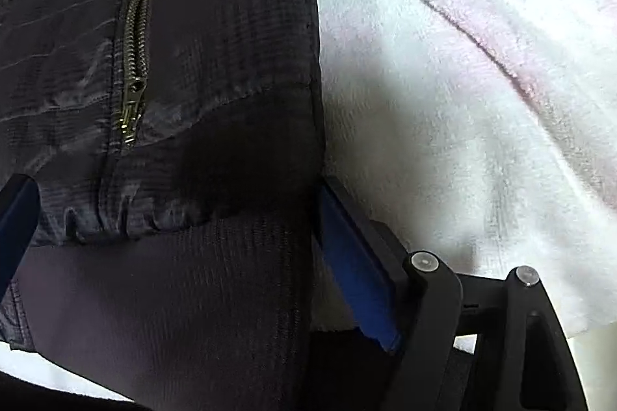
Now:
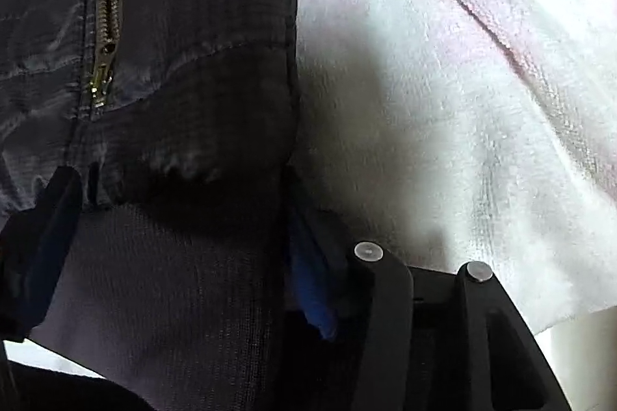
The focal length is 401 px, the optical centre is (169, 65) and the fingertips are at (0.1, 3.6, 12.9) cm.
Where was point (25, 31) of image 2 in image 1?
[53, 68]
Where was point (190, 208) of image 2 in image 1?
[219, 237]
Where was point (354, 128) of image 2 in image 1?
[370, 157]
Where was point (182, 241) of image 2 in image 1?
[210, 268]
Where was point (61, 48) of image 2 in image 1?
[90, 85]
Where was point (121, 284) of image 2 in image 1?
[148, 308]
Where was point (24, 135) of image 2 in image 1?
[55, 168]
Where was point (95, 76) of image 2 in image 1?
[124, 113]
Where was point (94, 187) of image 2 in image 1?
[125, 219]
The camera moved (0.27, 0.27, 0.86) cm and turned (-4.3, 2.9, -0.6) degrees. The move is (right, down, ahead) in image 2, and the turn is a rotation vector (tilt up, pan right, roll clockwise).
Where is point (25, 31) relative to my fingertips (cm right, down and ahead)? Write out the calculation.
Same point in image 1: (53, 68)
Lens distortion: small
Without the rotation = (53, 68) rotated by (4.3, -2.9, 0.6) degrees = (30, 36)
Shift in x = 30 - 25 = 5 px, too small to triangulate
Estimated depth ≈ 20.7 cm
Right of the camera ≈ -7.8 cm
Down from the camera ≈ -1.9 cm
Offset = (right, down, depth) - fingertips = (-7.8, -1.9, 20.7) - (0.1, 3.6, 12.9) = (-7.9, -5.5, 7.8) cm
Between the fingers? no
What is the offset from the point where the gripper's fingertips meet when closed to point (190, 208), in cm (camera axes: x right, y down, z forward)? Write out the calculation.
Same point in image 1: (219, 237)
Lens distortion: too large to triangulate
Estimated depth ≈ 11.3 cm
Right of the camera ≈ 0.6 cm
Down from the camera ≈ 4.2 cm
Offset = (right, down, depth) - fingertips = (0.6, 4.2, 11.3) - (0.1, 3.6, 12.9) = (0.5, 0.6, -1.6) cm
Between the fingers? yes
